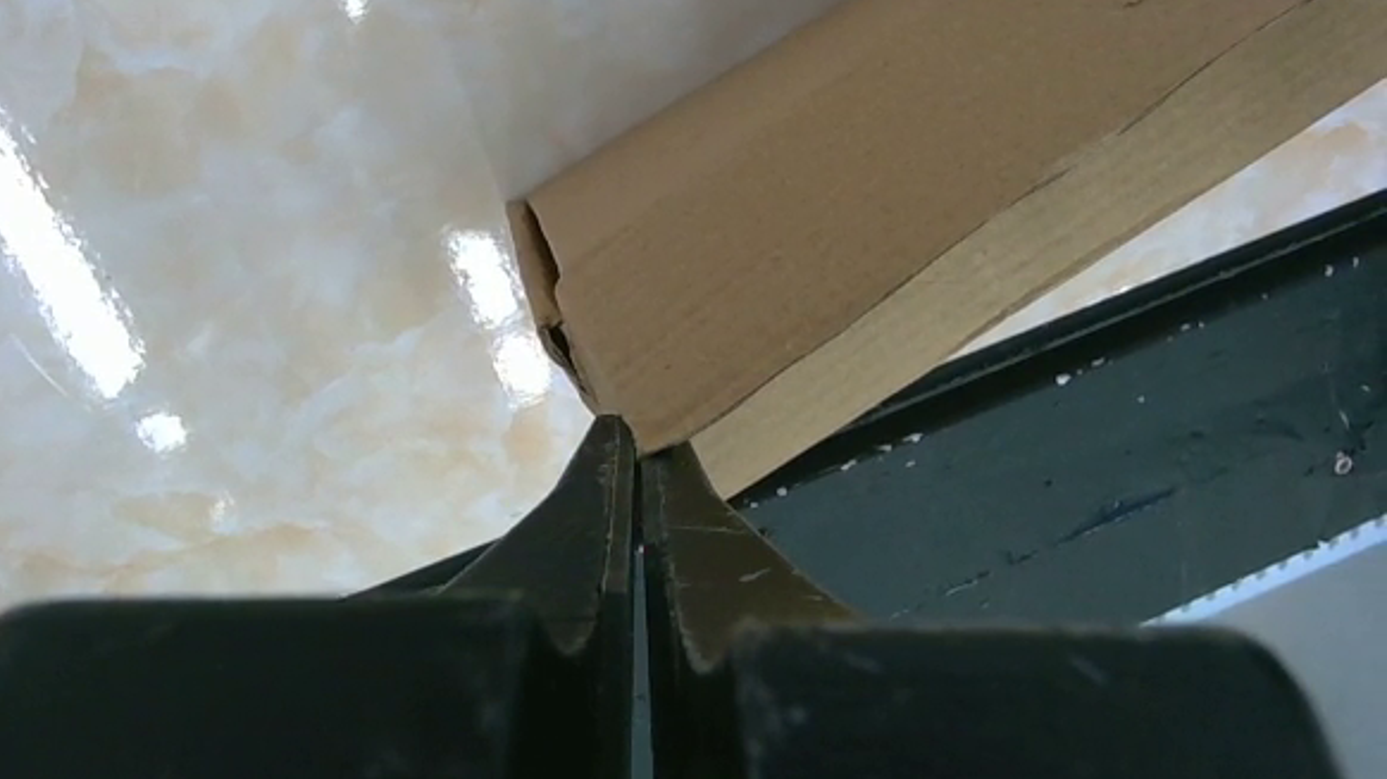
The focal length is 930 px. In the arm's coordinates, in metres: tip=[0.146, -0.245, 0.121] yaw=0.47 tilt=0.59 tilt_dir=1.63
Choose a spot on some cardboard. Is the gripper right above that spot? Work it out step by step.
Cardboard: pixel (792, 244)
Spot straight below the gripper: (541, 260)
Offset right in the picture ~ 0.024 m
Offset up in the picture ~ 0.030 m
Picture right, in the arm's axes = (cos(yaw), sin(yaw)) = (cos(0.47), sin(0.47)) = (0.892, 0.453)
Picture up, in the arm's axes = (-sin(yaw), cos(yaw)) = (-0.453, 0.892)
Move = offset right * picture right + offset up * picture up = 0.024 * (0.892, 0.453) + 0.030 * (-0.453, 0.892) = (0.008, 0.038) m
Target = tip + move = (0.146, -0.245) + (0.008, 0.038) = (0.154, -0.207) m
Length of the move = sqrt(0.008**2 + 0.038**2) = 0.039 m
Lined up (within 0.02 m)? 0.039 >= 0.02, so no
